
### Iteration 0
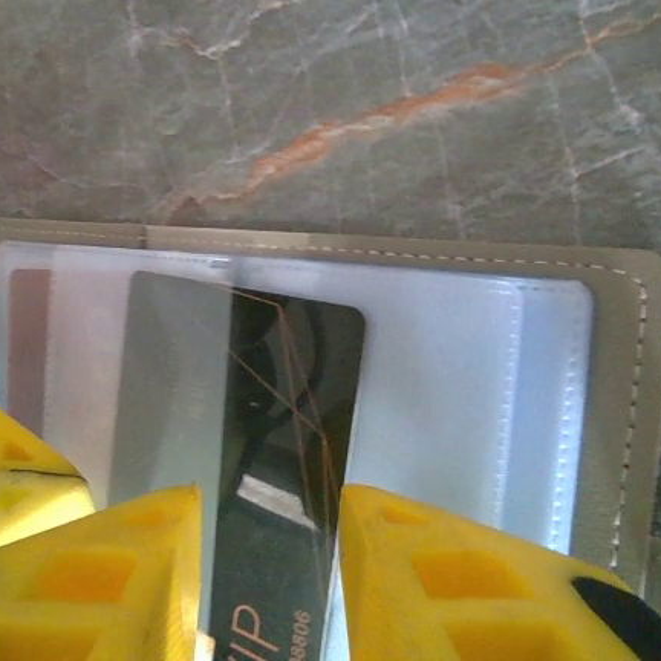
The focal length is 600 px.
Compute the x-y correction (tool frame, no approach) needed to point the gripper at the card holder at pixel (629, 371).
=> right 5.2 centimeters and up 2.3 centimeters

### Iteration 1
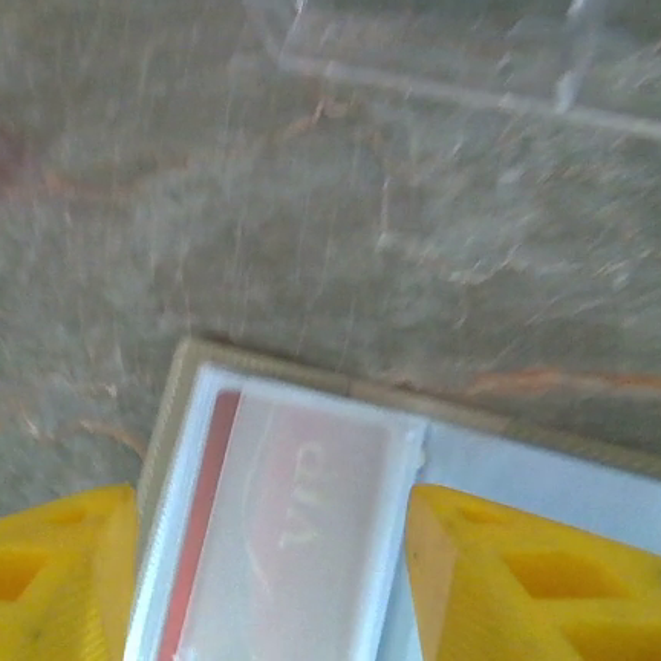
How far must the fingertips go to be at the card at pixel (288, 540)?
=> 7.9 centimeters
